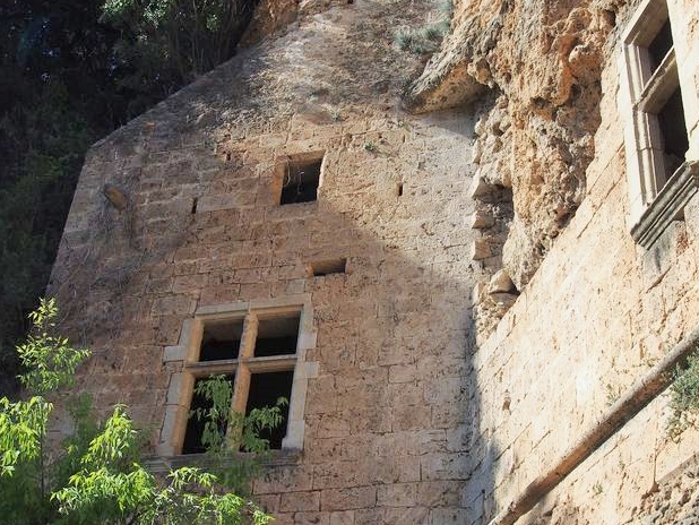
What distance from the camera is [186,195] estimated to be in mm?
9251

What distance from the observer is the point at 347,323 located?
7.84 metres

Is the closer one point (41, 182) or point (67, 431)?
point (67, 431)

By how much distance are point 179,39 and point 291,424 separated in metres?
5.74

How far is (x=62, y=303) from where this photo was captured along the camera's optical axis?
352 inches

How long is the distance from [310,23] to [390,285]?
356 cm

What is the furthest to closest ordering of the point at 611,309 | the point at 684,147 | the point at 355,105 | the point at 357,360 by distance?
the point at 355,105 > the point at 357,360 > the point at 684,147 > the point at 611,309

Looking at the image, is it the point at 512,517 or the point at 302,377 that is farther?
the point at 302,377

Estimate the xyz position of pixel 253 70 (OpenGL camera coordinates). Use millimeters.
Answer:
(-890, 1797, -10051)

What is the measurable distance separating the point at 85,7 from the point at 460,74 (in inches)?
263

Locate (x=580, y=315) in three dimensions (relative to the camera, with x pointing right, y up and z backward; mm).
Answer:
(1221, -277, -5504)

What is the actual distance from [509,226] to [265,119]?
9.30 ft

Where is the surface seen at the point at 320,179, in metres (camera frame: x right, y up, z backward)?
(-0.24, 0.69, -8.87)

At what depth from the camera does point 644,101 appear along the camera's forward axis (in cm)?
533

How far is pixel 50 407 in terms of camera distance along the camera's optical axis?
5.79 metres

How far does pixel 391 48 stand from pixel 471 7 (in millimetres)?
1221

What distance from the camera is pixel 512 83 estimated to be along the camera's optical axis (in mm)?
7114

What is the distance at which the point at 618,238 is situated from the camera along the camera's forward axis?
17.1 feet

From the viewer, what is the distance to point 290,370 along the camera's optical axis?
804cm

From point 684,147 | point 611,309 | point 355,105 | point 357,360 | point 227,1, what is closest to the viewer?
point 611,309

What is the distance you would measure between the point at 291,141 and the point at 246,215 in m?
0.85

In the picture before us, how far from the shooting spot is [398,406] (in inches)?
285

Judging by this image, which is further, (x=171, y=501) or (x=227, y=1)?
(x=227, y=1)
